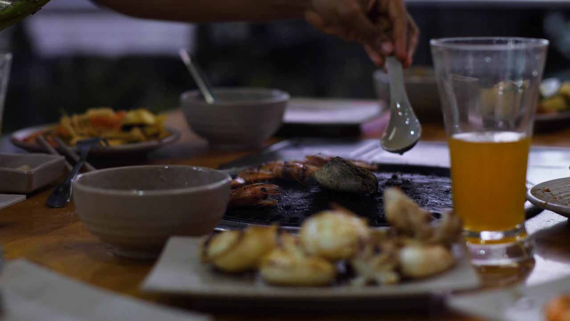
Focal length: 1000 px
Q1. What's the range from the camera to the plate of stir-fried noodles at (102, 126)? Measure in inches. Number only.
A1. 44.3

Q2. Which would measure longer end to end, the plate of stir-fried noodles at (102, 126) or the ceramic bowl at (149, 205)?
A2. plate of stir-fried noodles

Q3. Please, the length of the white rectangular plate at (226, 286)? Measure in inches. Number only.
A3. 8.0

